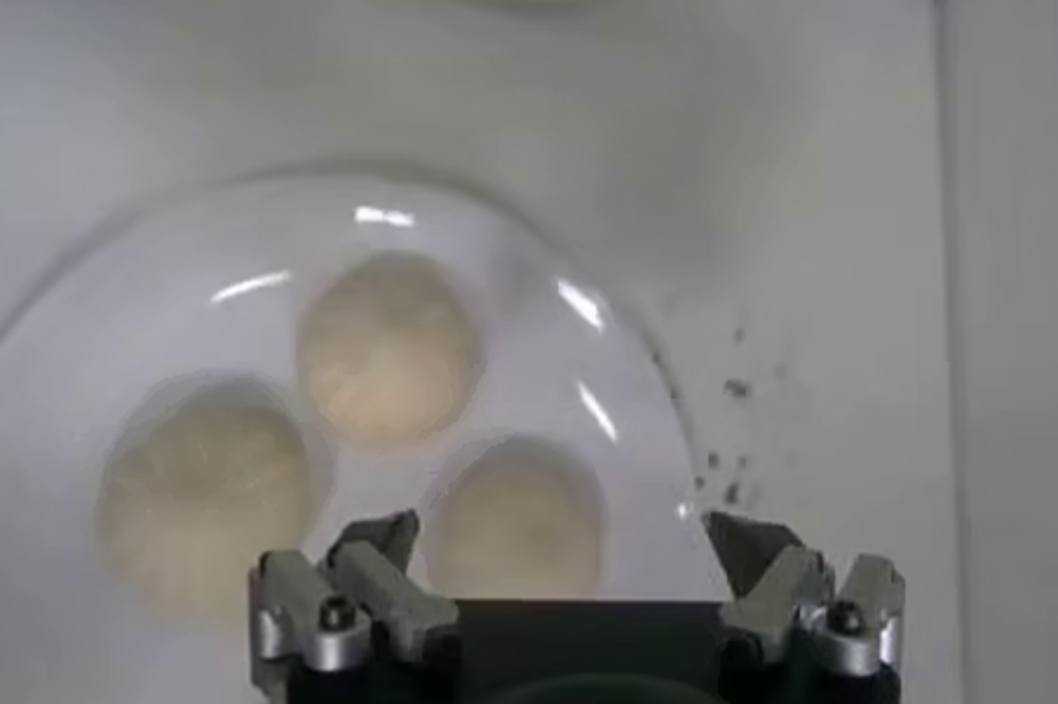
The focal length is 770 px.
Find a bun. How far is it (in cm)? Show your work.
Location: (383, 348)
Opposite edges: (312, 405), (461, 306)
Apparent size = sqrt((461 - 312)^2 + (405 - 306)^2) = 179 px
True size ≈ 7.9 cm
Distance = focal length * true size / apparent size = 770 * 7.9 / 179 = 34.0 cm
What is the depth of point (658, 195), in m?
0.389
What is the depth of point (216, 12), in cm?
34.7
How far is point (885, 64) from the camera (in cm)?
43.3
